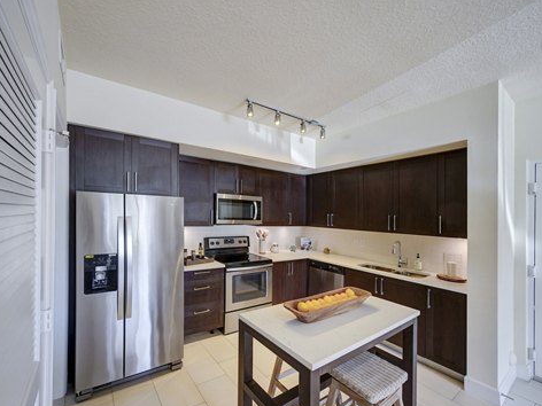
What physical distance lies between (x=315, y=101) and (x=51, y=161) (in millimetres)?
2234

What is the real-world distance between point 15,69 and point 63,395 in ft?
8.17

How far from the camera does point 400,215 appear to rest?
3040 millimetres

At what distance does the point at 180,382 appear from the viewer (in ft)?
7.08

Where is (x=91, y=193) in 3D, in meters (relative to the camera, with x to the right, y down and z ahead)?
(-1.48, -0.08, 1.93)

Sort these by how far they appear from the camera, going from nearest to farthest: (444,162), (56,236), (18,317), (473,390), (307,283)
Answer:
(18,317) → (56,236) → (473,390) → (444,162) → (307,283)

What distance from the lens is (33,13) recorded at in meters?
0.77

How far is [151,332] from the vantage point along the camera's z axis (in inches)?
86.5

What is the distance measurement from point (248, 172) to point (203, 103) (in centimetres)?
121

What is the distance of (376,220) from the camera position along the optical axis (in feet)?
10.8

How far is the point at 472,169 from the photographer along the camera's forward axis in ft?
7.55

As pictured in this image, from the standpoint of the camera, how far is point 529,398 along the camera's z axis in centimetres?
220

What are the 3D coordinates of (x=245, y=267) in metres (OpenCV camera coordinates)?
(-0.35, 0.83, 3.13)

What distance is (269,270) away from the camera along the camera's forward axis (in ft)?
11.1

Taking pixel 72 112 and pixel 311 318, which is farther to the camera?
pixel 72 112

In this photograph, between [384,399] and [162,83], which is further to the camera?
[162,83]

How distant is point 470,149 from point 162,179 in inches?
112

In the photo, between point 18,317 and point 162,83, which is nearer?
point 18,317

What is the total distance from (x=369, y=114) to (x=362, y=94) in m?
0.52

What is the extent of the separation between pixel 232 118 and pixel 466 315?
300 centimetres

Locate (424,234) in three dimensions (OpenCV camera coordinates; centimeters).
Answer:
(165, 35, 282)

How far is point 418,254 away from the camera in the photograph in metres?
3.17

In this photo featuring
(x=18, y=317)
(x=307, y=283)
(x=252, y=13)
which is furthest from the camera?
(x=307, y=283)
